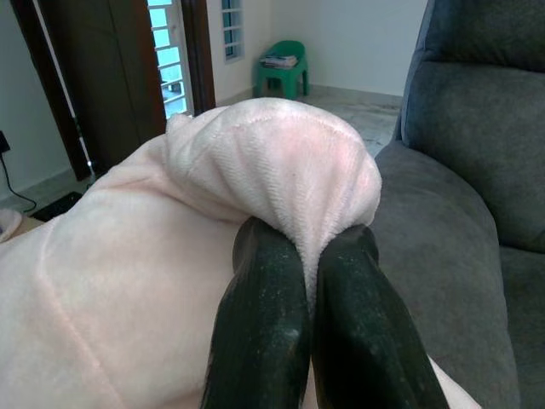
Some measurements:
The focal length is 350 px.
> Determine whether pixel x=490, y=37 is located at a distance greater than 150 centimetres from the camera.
No.
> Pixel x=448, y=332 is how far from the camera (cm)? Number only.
34.4
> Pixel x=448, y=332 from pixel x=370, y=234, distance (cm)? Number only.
32.5
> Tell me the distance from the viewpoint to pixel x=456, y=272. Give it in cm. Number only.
41.9
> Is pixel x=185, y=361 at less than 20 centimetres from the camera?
Yes.
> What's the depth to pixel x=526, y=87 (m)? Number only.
0.592
